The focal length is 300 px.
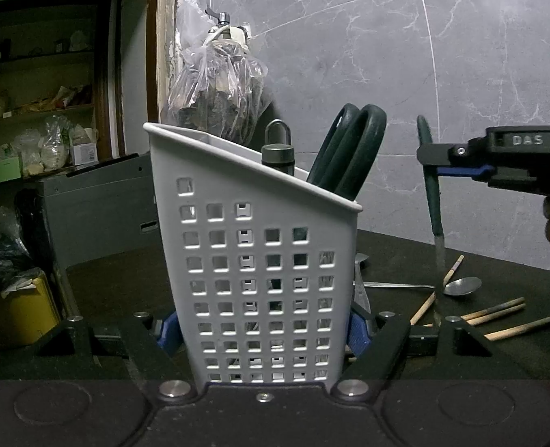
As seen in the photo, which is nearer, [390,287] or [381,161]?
[390,287]

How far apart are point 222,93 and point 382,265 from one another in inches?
15.78

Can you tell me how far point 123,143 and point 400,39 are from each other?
1684mm

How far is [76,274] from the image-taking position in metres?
0.39

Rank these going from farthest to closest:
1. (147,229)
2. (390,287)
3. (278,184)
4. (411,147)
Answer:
(147,229) → (411,147) → (390,287) → (278,184)

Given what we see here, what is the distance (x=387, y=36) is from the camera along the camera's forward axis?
426 mm

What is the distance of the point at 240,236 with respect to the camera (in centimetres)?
9.5

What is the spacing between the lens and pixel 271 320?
0.10 meters

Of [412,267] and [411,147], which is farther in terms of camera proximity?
[411,147]

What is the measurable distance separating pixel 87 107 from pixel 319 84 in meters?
1.67

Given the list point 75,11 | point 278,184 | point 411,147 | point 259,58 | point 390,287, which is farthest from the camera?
point 75,11

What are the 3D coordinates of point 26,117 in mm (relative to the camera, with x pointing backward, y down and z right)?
(-1301, -653, -1496)

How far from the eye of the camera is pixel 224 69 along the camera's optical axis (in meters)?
0.53

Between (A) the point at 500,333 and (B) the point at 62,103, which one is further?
(B) the point at 62,103

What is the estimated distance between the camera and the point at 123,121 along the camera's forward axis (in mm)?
1576

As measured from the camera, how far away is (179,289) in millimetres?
98

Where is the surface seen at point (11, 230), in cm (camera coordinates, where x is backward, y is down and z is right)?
(-115.2, 3.0, -138.4)

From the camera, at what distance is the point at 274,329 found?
10.4cm

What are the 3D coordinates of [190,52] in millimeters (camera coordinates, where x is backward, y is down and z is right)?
(-518, -340, -164)

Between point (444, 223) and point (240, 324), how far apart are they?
44.6 centimetres

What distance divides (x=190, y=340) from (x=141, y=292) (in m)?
0.28

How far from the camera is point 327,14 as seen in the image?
19.40 inches

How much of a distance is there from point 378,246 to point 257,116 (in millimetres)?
330
